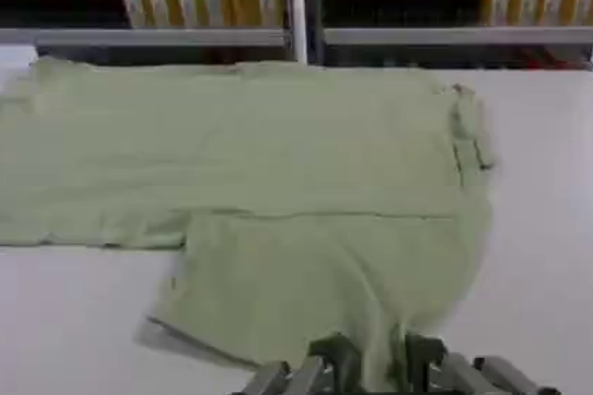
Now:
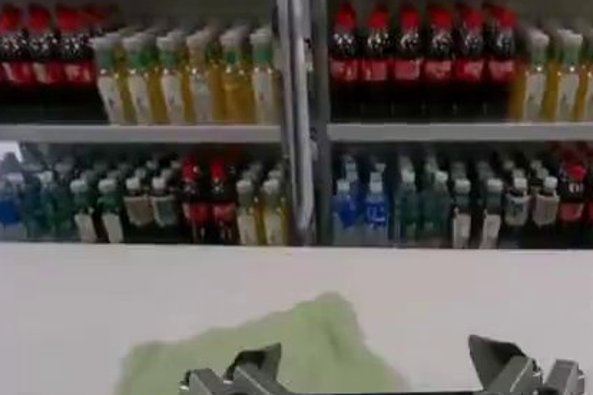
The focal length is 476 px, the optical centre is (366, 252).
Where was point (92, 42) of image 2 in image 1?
out of view
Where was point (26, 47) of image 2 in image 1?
out of view
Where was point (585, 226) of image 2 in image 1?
hidden
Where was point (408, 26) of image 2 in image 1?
out of view
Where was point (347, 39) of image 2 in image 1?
out of view
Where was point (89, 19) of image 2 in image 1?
out of view
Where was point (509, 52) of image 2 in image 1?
out of view
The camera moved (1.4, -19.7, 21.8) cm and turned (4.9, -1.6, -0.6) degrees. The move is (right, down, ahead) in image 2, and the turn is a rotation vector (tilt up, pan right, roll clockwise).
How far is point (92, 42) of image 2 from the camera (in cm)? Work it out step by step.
Same point in image 1: out of view, so can't triangulate
Estimated depth ~ 105.7 cm
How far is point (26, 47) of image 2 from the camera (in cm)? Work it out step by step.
Same point in image 1: out of view, so can't triangulate
Estimated depth ~ 106.3 cm
